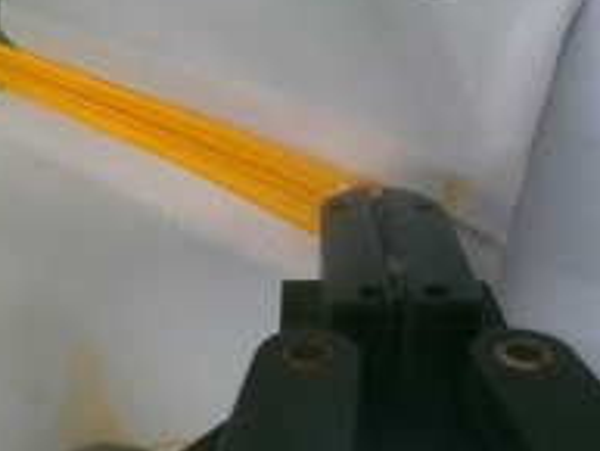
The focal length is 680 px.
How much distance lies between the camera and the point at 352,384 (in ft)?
0.222

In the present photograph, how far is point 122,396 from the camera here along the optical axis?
0.580 feet

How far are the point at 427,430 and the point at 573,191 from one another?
0.238 ft

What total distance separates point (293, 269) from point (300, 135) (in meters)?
0.033

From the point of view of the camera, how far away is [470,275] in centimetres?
8.5

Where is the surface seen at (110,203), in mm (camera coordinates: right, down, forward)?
(-50, -6, 181)

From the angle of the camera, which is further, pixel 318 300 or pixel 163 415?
pixel 163 415

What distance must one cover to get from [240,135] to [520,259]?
0.075m

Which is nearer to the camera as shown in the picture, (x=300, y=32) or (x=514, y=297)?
(x=514, y=297)

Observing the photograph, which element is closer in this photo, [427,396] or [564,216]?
[427,396]

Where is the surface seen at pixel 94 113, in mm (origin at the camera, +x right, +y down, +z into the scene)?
(-57, -31, 187)

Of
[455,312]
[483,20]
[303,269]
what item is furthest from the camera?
[303,269]

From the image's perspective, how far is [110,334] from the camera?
0.180 meters

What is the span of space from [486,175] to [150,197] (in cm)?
9.0

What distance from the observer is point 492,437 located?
6.5cm

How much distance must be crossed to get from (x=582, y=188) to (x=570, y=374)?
7.5 centimetres

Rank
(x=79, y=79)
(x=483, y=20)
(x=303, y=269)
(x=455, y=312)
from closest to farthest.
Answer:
1. (x=455, y=312)
2. (x=483, y=20)
3. (x=303, y=269)
4. (x=79, y=79)

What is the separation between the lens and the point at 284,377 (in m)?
0.069

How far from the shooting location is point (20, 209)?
19.4cm

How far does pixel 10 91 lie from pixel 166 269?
77 millimetres

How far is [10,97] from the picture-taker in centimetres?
19.9

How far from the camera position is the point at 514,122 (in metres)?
0.122

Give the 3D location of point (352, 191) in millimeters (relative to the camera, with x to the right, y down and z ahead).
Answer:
(9, -6, 120)
